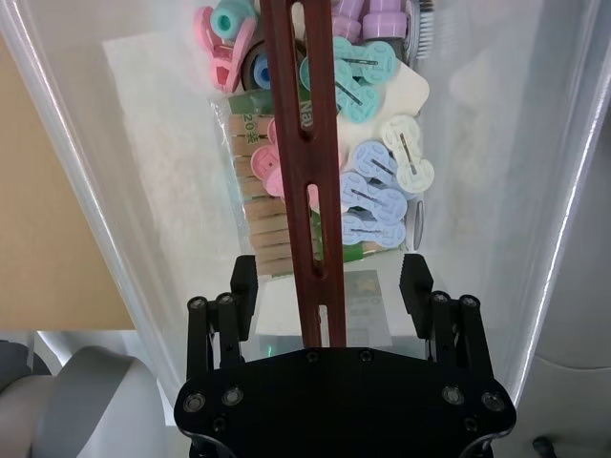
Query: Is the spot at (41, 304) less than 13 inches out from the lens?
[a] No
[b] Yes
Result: a
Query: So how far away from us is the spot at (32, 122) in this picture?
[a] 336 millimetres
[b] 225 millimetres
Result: a
